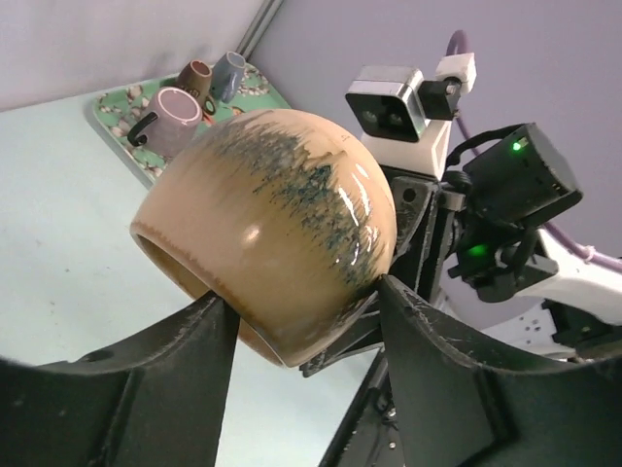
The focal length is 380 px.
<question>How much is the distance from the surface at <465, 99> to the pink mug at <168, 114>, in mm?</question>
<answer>559 millimetres</answer>
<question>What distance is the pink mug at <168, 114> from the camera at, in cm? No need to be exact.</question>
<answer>60 centimetres</answer>
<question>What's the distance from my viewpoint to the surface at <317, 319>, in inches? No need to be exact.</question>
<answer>5 inches</answer>
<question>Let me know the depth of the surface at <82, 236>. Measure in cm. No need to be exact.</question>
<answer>53 centimetres</answer>
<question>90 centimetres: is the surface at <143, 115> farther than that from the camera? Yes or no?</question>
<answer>No</answer>
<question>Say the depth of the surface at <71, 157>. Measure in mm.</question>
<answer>569 millimetres</answer>
